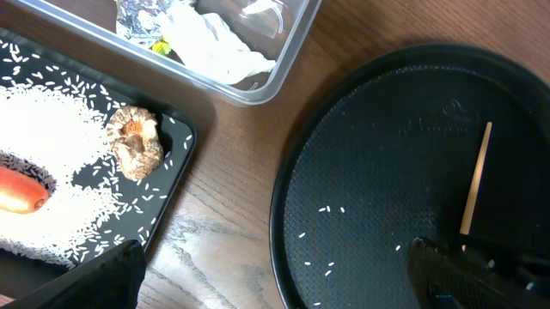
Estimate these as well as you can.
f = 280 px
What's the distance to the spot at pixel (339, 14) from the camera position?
I'd estimate 28.5 cm.
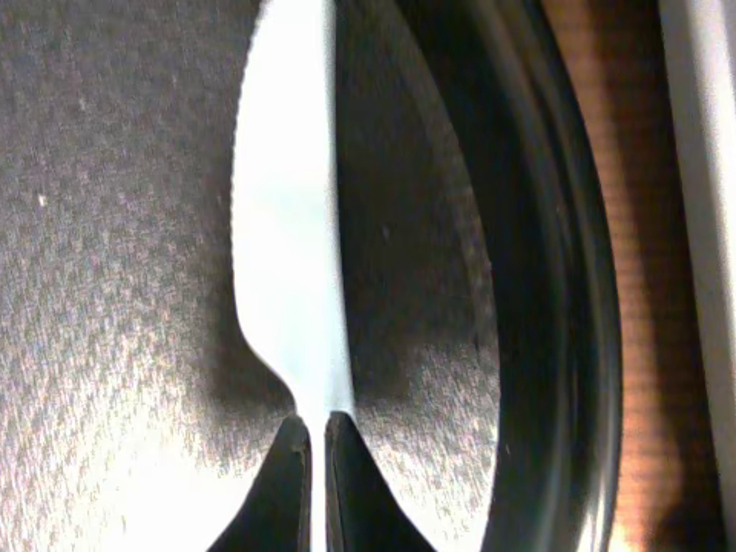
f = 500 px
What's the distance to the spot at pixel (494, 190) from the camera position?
I'd estimate 10.7 cm.
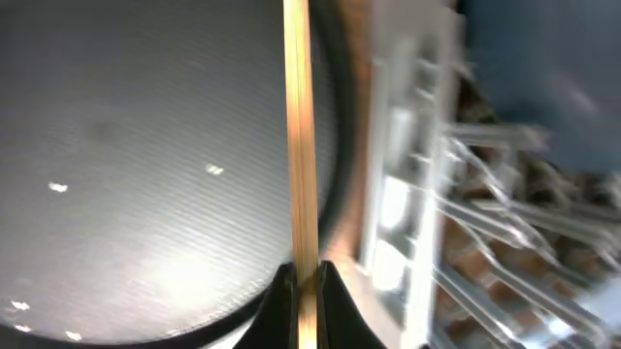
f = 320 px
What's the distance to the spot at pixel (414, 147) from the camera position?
I'd estimate 19.3 cm.
